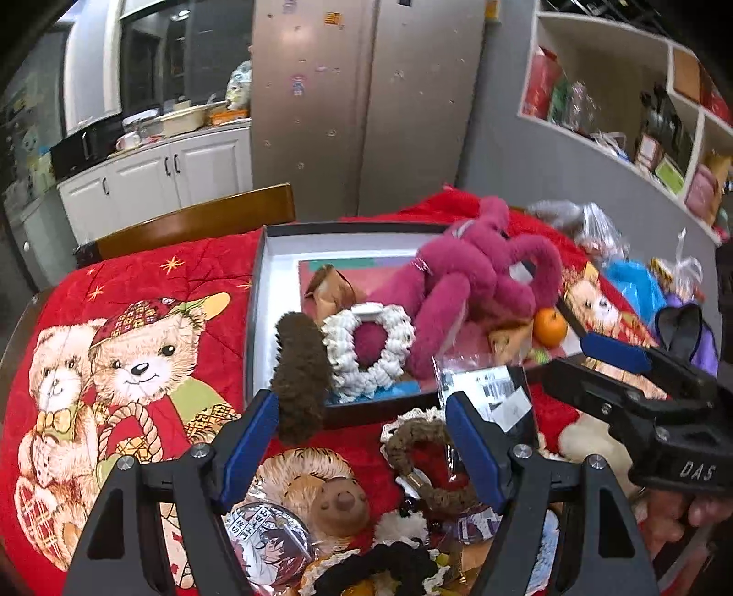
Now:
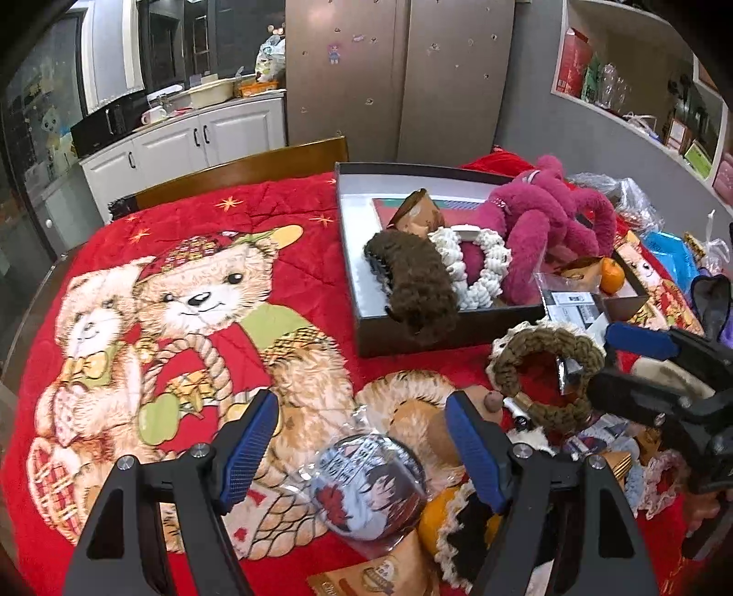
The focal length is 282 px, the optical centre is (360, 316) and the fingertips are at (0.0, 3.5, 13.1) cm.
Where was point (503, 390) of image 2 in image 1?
[396, 469]
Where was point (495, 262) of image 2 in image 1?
[396, 343]
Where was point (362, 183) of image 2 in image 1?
[289, 244]
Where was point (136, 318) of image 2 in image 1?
[92, 381]
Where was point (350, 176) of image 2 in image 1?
[278, 238]
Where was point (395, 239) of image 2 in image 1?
[293, 328]
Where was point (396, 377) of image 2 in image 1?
[293, 453]
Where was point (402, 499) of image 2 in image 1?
[290, 558]
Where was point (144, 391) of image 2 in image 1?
[100, 449]
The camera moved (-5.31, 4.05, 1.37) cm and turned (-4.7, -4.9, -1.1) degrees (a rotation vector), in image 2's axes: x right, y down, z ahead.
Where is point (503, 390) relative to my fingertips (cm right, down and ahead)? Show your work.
Match in image 1: (396, 469)
Lens distortion: too large to triangulate
Estimated depth ≈ 15.5 cm
Right of the camera ≈ 8.9 cm
Down from the camera ≈ 4.6 cm
Offset = (right, down, depth) − fingertips = (8.9, 4.6, 15.5) − (0.0, 3.5, 13.1) = (8.9, 1.1, 2.4) cm
Would closing now pinch that exact spot? no
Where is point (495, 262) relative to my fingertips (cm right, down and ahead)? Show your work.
Match in image 1: (396, 343)
Lens distortion: too large to triangulate
Estimated depth ≈ 17.6 cm
Right of the camera ≈ 9.4 cm
Down from the camera ≈ -3.7 cm
Offset = (right, down, depth) − fingertips = (9.4, -3.7, 17.6) − (0.0, 3.5, 13.1) = (9.4, -7.2, 4.5) cm
Would closing now pinch that exact spot? no
